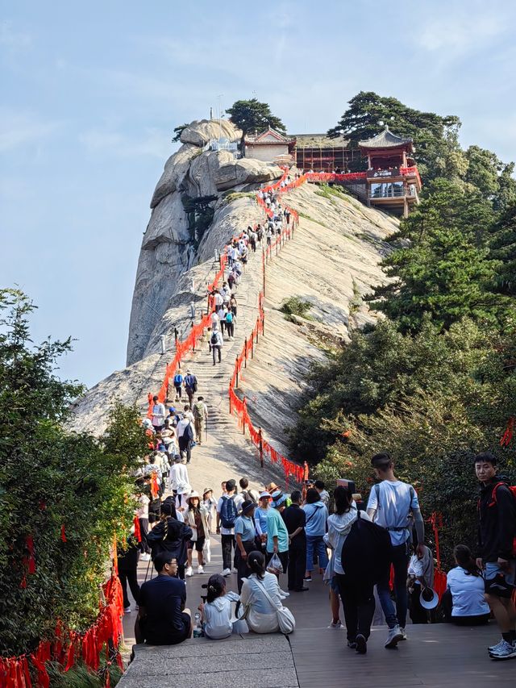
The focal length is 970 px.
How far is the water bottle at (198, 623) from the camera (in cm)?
945.7
